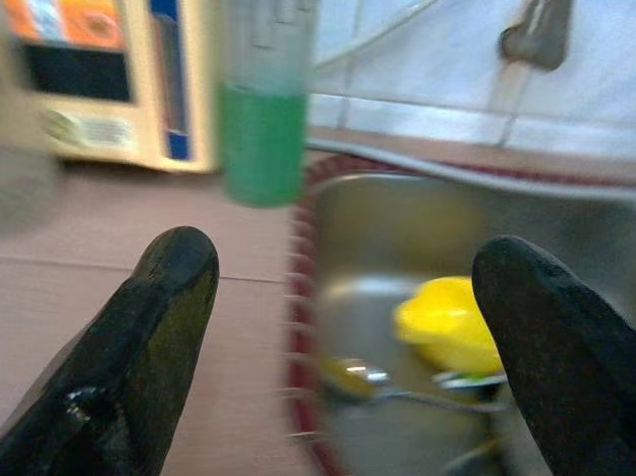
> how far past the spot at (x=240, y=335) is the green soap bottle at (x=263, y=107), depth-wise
55 mm.
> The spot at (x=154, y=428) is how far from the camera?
68 mm.
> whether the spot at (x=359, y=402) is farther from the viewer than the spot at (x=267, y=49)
Yes.
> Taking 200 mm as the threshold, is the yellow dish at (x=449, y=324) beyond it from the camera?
Yes.
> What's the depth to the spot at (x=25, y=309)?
194 mm.
